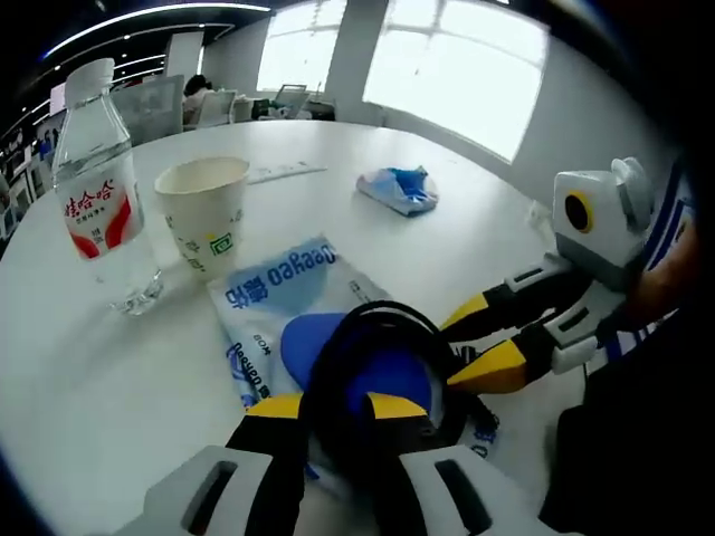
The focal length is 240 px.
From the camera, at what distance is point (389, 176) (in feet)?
1.030

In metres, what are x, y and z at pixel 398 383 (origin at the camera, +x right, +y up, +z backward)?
(0.030, -0.062, -0.133)

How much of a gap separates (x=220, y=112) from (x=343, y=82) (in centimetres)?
138.8

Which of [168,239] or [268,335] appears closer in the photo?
[268,335]

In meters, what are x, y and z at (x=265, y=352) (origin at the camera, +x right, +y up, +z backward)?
(-0.055, -0.047, -0.146)

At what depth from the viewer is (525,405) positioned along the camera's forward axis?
141 mm

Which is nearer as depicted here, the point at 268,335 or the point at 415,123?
the point at 268,335

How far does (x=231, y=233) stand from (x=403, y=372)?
0.498 ft

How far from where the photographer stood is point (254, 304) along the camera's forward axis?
0.542 ft

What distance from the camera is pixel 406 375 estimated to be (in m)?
0.138

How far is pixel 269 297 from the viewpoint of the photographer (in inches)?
6.72

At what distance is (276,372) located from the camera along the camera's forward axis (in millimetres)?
139

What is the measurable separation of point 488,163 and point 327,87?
2.025m

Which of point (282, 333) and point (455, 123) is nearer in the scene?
point (282, 333)

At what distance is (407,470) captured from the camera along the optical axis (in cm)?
5.1

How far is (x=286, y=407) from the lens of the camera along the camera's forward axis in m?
0.088

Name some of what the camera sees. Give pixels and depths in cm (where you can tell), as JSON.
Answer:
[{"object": "paper cup", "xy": [206, 221], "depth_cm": 13.2}, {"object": "coiled black cable", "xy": [380, 363]}, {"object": "round white table", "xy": [101, 379]}, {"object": "water bottle", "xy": [98, 185]}, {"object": "small blue packet", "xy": [400, 191], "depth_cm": 30.5}]

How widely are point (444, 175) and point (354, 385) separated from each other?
20.91 inches
